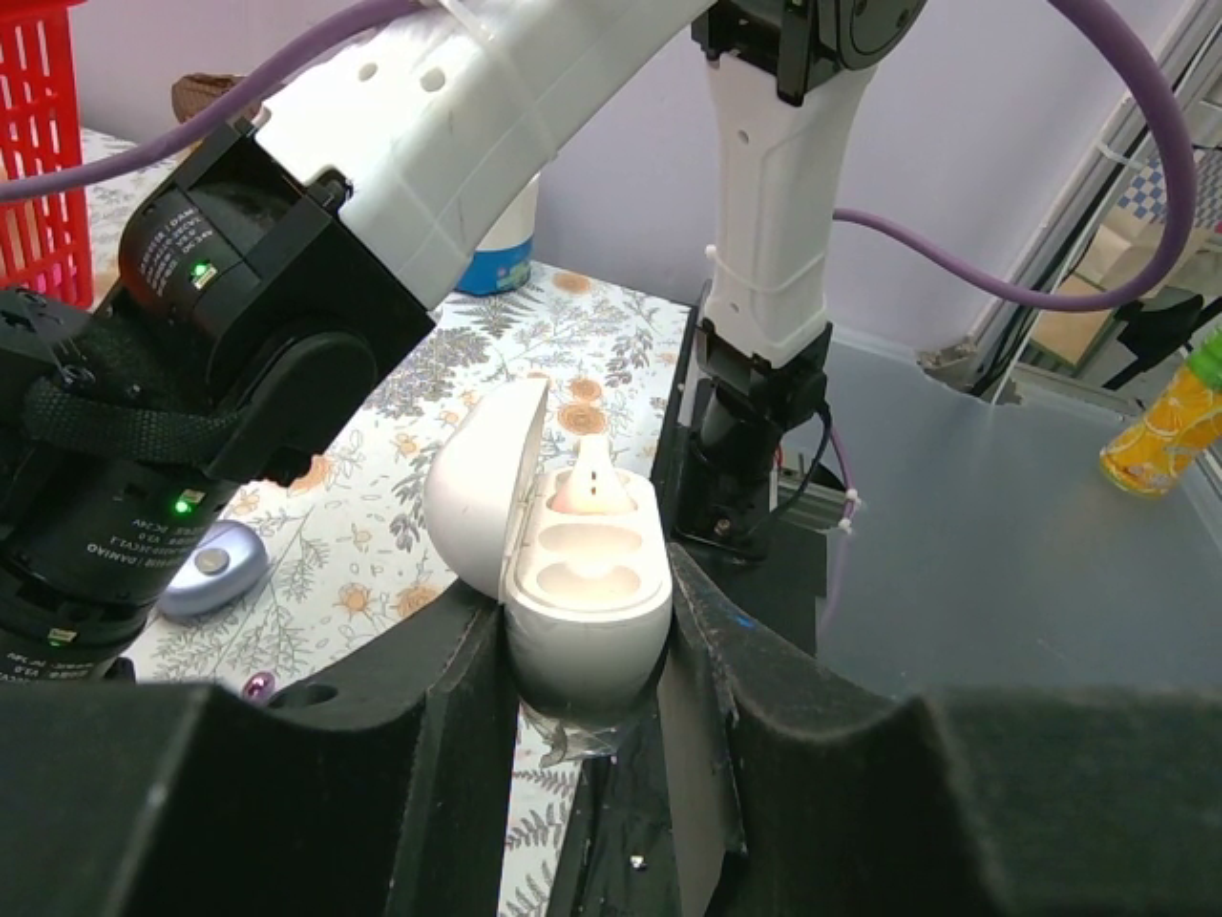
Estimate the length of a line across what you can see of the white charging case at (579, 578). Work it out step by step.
Real size ≈ 4.9 cm
Edges: (479, 406), (643, 688)
Size in pixels = √((643 - 479)² + (688 - 406)²) = 326 px
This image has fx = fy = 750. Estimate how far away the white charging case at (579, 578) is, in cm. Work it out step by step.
Depth = focal length × real size / size in pixels = 750 × 4.9 / 326 = 11.3 cm
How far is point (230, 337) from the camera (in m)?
0.194
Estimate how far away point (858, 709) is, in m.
0.071
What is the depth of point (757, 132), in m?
0.346
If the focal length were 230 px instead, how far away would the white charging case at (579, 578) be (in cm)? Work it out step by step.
Depth = focal length × real size / size in pixels = 230 × 4.9 / 326 = 3.5 cm
